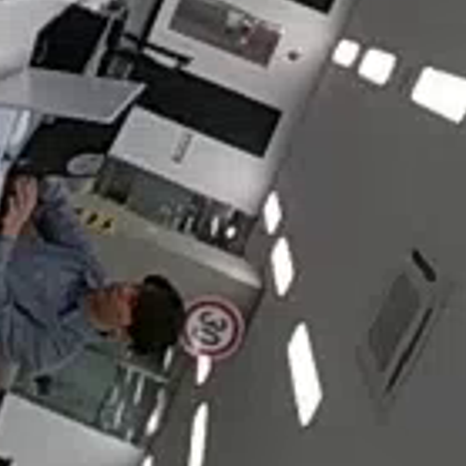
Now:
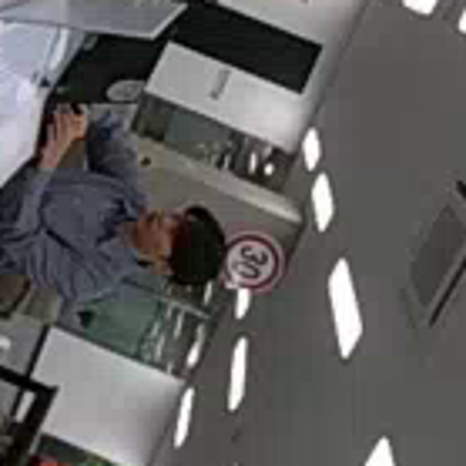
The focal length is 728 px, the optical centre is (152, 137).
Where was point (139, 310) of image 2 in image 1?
[98, 375]
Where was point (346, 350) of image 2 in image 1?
[306, 416]
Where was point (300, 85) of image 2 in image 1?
[260, 149]
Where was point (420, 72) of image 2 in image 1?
[376, 139]
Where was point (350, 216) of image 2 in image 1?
[309, 281]
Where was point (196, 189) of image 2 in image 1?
[157, 253]
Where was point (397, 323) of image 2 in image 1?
[355, 389]
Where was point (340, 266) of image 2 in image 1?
[299, 331]
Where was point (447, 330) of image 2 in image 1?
[404, 397]
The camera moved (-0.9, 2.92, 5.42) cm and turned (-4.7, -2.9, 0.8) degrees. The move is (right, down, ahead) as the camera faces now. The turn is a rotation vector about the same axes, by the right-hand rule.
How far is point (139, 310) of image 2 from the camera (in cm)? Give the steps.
Same point in image 1: (98, 375)
Lens distortion: small
With the camera's turn undone = (98, 375) rotated by (4.7, 2.9, -0.8) degrees = (139, 310)
Parallax in x = 139 - 139 = 0 px, too small to triangulate
Depth by eye ≈ 1101.0 cm
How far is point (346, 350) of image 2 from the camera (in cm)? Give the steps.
Same point in image 1: (306, 416)
Lens distortion: small
With the camera's turn undone = (306, 416) rotated by (4.7, 2.9, -0.8) degrees = (344, 350)
Parallax in x = 344 - 346 = -2 px, too small to triangulate
Depth by eye ≈ 512.0 cm
